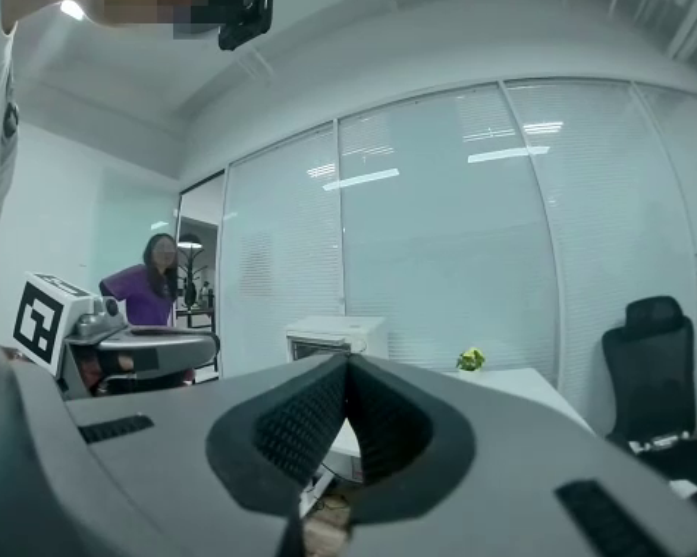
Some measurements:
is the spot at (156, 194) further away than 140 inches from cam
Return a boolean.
false
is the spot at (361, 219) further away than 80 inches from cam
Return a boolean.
false
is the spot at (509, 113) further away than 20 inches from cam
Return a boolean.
true
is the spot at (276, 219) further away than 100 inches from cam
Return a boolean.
false
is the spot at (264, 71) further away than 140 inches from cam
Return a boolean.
false
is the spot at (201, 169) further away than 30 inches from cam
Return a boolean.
true
